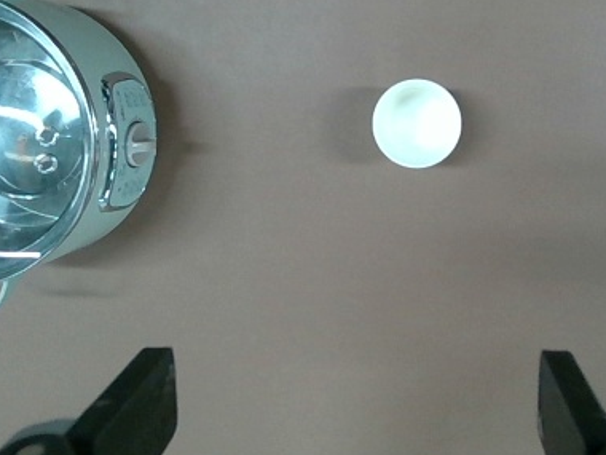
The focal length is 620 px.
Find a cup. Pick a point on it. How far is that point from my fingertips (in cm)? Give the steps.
Where the fingertips would meet: pixel (357, 384), depth: about 16.4 cm
Cup: pixel (417, 118), depth: about 54.9 cm
Ahead = object depth - fingertip depth = 54.9 - 16.4 = 38.5 cm
Right of the fingertips: about 2.9 cm
Down from the fingertips: about -9.0 cm
Straight-line distance = sqrt(ahead^2 + right^2 + down^2) = sqrt(38.5^2 + 2.9^2 + (-9.0)^2) = 39.6 cm
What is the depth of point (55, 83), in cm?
52.1
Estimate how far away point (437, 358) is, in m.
0.645
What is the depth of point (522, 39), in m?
0.610
